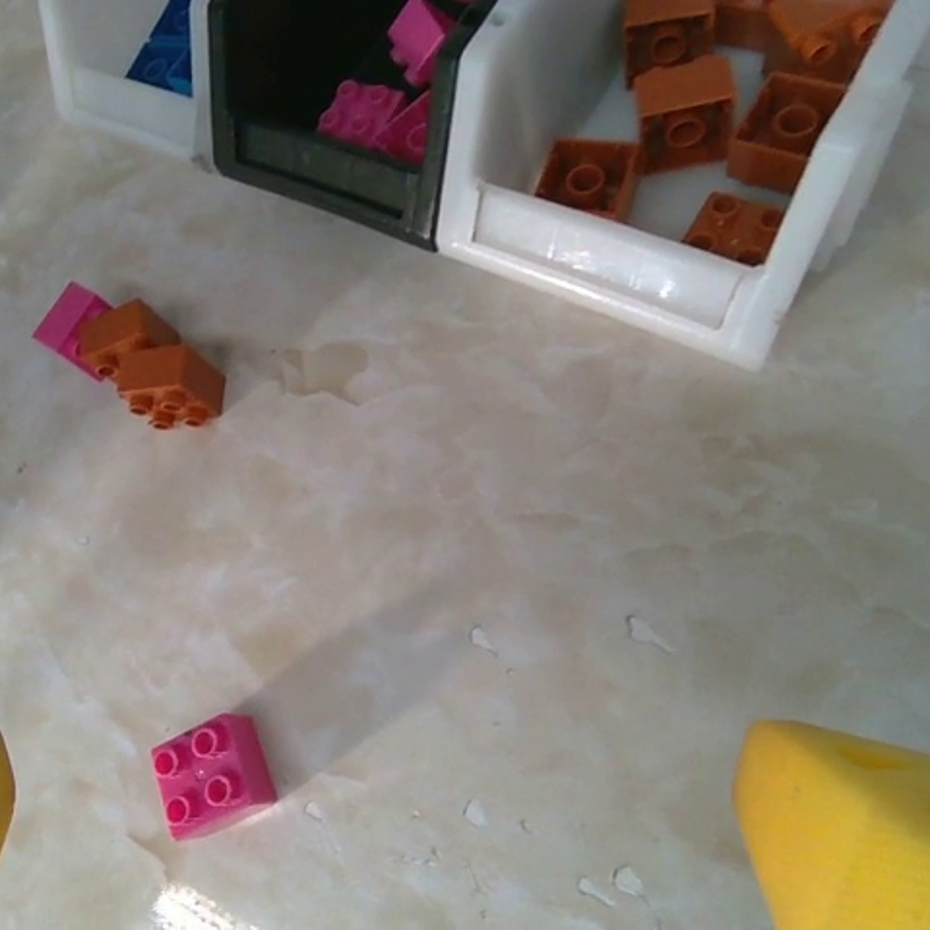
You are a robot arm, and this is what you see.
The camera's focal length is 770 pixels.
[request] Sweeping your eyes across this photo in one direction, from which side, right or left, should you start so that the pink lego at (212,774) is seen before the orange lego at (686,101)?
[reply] left
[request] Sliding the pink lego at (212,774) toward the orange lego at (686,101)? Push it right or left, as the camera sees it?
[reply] right
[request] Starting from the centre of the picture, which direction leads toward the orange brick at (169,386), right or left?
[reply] left
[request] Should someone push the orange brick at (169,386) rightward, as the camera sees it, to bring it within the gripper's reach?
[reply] yes
